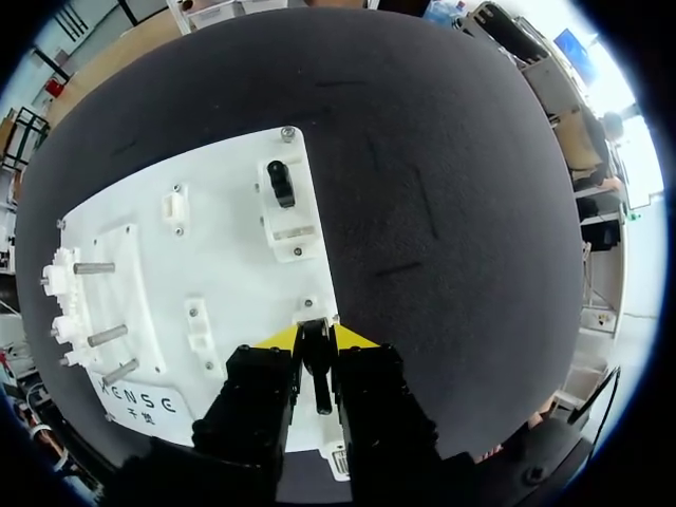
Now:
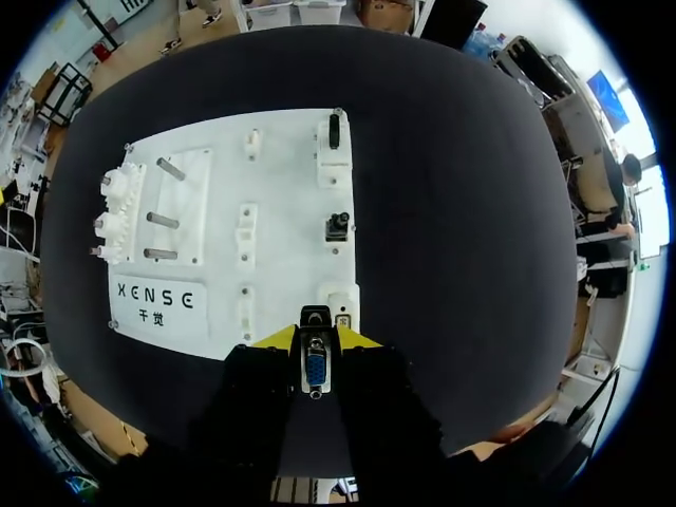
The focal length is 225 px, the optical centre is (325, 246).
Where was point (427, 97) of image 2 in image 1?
[408, 87]
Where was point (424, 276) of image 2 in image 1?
[431, 337]
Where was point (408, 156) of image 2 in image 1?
[396, 181]
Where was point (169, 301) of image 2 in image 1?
[151, 404]
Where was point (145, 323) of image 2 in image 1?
[137, 420]
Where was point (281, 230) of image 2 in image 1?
[241, 329]
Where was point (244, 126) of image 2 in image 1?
[166, 180]
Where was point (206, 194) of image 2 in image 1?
[143, 288]
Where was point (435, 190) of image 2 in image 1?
[437, 223]
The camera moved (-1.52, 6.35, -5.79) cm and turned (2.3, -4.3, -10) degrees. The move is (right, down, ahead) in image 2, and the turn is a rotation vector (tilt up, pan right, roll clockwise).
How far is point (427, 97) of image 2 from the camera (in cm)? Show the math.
Match in image 1: (408, 87)
Lens distortion: too large to triangulate
Depth ~ 22.0 cm
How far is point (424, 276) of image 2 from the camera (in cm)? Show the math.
Match in image 1: (431, 337)
Lens distortion: too large to triangulate
Depth ~ 20.0 cm
